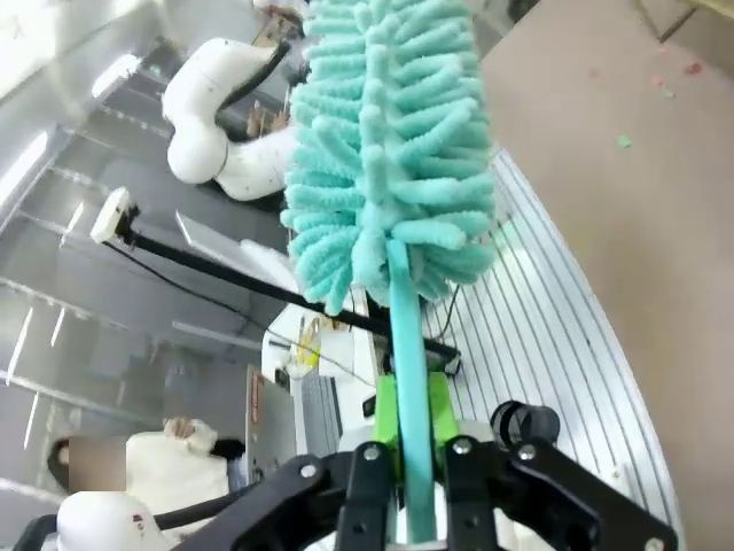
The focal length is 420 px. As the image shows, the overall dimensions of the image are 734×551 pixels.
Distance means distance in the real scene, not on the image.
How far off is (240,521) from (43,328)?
8.538ft

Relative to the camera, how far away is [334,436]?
37.01 inches

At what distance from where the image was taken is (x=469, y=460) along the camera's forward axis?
9.9cm

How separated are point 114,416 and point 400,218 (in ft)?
7.778

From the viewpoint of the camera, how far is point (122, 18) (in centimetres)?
276.2

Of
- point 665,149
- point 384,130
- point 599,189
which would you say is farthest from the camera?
point 599,189

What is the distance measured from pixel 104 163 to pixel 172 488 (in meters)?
2.883

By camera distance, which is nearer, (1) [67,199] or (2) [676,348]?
(2) [676,348]

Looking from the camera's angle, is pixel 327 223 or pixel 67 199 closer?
pixel 327 223

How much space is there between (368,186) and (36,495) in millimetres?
2213

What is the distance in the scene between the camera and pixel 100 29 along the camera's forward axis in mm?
2518

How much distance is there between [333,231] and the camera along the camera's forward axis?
0.156 m

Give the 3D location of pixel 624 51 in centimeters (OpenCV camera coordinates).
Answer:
(45.2, -40.1, 52.5)

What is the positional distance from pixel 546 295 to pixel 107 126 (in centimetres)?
393.6

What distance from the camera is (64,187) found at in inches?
102.31

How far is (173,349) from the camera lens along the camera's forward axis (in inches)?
97.89

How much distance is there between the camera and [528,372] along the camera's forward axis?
693 millimetres

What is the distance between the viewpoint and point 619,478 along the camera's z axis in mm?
467

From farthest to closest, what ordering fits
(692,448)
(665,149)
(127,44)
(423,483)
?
(127,44) > (665,149) > (692,448) > (423,483)

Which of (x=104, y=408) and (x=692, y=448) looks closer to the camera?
(x=692, y=448)

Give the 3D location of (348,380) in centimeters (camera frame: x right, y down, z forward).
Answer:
(-2.5, 22.3, 97.9)

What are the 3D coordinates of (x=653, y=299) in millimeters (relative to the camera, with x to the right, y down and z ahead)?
(359, 15, 421)

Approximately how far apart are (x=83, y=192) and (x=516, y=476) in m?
3.462
